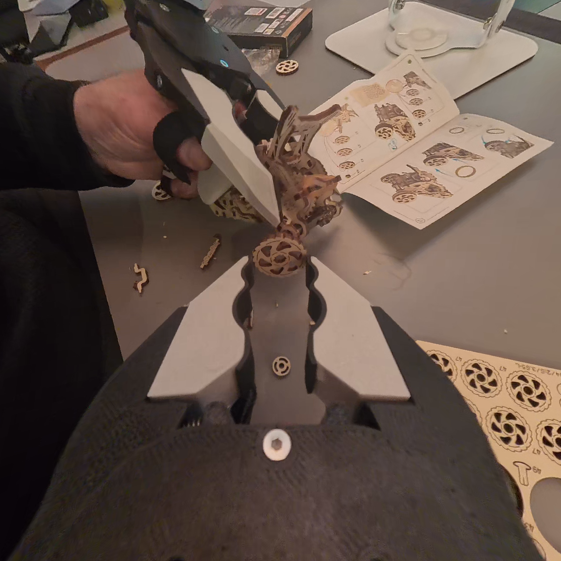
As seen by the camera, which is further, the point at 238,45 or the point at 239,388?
the point at 238,45

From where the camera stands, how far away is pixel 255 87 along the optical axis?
18.1 centimetres

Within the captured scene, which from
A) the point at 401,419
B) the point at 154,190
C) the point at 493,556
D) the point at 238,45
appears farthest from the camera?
the point at 238,45

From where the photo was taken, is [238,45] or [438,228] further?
[238,45]

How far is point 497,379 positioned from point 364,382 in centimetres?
13.9

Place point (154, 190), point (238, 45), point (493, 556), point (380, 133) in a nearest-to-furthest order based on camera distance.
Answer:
point (493, 556), point (380, 133), point (154, 190), point (238, 45)

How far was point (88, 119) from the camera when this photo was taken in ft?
0.591

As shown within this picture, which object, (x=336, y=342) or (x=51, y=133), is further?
(x=51, y=133)

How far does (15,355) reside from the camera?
148 mm

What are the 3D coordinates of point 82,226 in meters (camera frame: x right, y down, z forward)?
(-0.217, -0.057, 0.259)

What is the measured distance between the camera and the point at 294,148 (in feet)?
0.549

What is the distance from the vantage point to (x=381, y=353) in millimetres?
75

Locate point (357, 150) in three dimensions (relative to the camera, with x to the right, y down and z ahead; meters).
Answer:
(0.075, -0.126, 0.233)

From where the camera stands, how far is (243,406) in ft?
0.526

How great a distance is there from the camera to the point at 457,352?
15.4 centimetres

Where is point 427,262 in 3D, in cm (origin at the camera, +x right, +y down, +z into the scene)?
(11.6, -1.4, 18.9)

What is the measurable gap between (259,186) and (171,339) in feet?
0.317

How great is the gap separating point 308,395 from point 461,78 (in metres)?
0.382

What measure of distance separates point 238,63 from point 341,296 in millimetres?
189

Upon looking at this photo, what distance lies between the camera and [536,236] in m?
0.185

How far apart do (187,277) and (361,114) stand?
234mm

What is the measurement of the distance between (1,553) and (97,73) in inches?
24.10

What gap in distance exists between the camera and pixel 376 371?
0.069 m
